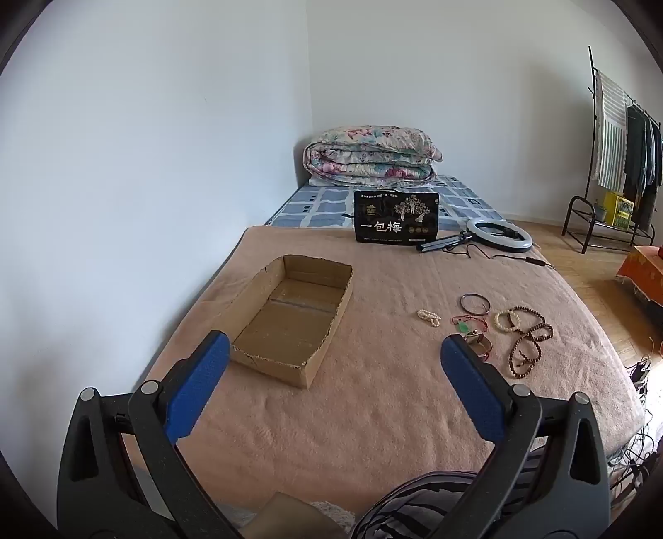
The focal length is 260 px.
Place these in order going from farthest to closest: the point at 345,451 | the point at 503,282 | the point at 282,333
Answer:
the point at 503,282 → the point at 282,333 → the point at 345,451

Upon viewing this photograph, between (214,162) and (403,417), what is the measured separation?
26.82 inches

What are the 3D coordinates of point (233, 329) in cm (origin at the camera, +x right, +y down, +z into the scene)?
(-17.1, 11.9, 41.1)

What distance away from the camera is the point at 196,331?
43.0 cm

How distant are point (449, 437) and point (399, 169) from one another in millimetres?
1271

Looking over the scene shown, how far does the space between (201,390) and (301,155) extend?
1.496 m

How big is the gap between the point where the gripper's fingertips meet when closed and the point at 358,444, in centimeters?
23.7

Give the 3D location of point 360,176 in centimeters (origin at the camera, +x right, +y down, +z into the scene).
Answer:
(15.2, -45.4, 130.3)

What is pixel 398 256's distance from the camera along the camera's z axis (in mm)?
656

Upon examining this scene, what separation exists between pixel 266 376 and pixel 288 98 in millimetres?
1233

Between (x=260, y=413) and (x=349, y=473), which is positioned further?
(x=260, y=413)

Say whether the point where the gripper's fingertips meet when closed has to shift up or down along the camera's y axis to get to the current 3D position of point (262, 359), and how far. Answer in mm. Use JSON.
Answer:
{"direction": "down", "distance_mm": 95}

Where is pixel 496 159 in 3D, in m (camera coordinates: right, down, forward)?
(1.256, -0.782, 1.544)

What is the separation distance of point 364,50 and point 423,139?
2.799 ft

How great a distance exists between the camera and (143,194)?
0.358m

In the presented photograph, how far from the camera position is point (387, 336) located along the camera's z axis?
421 mm

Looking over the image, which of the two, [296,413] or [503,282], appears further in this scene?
[503,282]

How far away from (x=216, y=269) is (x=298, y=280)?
243 mm

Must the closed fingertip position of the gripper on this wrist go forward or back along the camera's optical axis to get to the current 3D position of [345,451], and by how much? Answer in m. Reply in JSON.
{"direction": "forward", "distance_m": 0.122}

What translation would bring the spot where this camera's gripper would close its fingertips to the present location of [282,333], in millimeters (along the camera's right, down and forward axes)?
(-87, 91, 300)

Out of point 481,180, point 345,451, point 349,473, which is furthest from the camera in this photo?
point 481,180

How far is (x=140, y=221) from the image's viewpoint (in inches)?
14.12

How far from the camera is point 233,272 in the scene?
61.0 cm

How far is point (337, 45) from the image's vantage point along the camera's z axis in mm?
1289

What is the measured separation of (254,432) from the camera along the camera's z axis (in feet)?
0.899

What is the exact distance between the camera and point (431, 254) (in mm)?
659

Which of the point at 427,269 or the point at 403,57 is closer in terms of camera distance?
the point at 427,269
